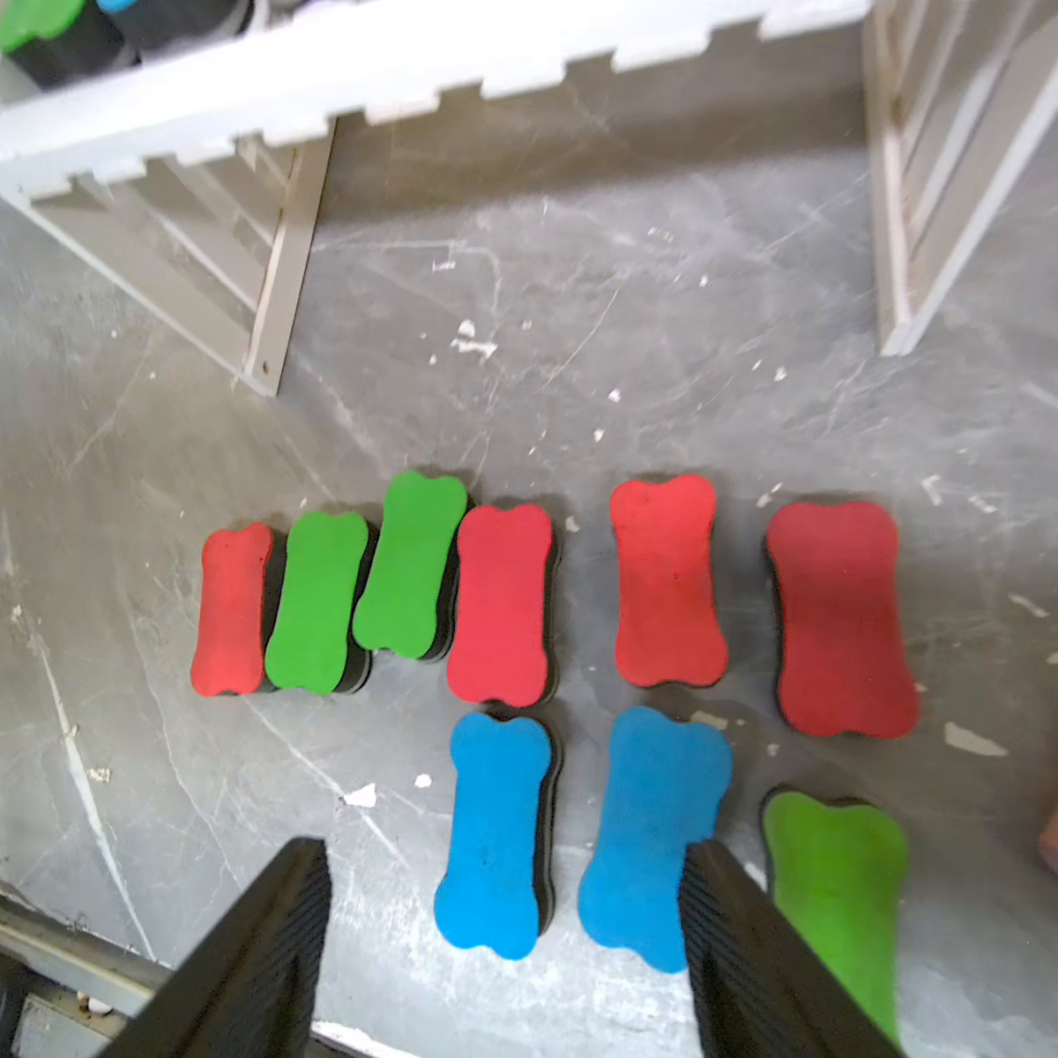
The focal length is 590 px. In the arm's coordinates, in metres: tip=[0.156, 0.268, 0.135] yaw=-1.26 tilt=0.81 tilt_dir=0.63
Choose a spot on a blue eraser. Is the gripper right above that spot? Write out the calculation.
Blue eraser: pixel (672, 762)
Spot straight below the gripper: (601, 797)
Error right in the image ≈ 0.024 m
Error up in the image ≈ 0.011 m
Image right, in the arm's axes = (cos(yaw), sin(yaw)) = (cos(-1.26), sin(-1.26)) = (0.306, -0.952)
Image up, in the arm's axes = (-sin(yaw), cos(yaw)) = (0.952, 0.306)
Move = error right · image right + error up · image up = 0.024 · (0.306, -0.952) + 0.011 · (0.952, 0.306) = (0.018, -0.019) m
New position = tip + move = (0.156, 0.268) + (0.018, -0.019) = (0.174, 0.249) m
Distance to move = √(0.018² + (-0.019)²) = 0.026 m
Lined up (within 0.02 m)? 0.026 ≥ 0.02, so no
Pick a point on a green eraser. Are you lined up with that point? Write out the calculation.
Green eraser: pixel (401, 622)
Spot straight below the gripper: (601, 797)
Error right in the image ≈ -0.076 m
Error up in the image ≈ 0.057 m
Image right, in the arm's axes = (cos(yaw), sin(yaw)) = (cos(-1.26), sin(-1.26)) = (0.306, -0.952)
Image up, in the arm's axes = (-sin(yaw), cos(yaw)) = (0.952, 0.306)
Move = error right · image right + error up · image up = -0.076 · (0.306, -0.952) + 0.057 · (0.952, 0.306) = (0.031, 0.090) m
New position = tip + move = (0.156, 0.268) + (0.031, 0.090) = (0.187, 0.358) m
Distance to move = √(0.031² + 0.090²) = 0.095 m
Lined up (within 0.02 m)? 0.095 ≥ 0.02, so no
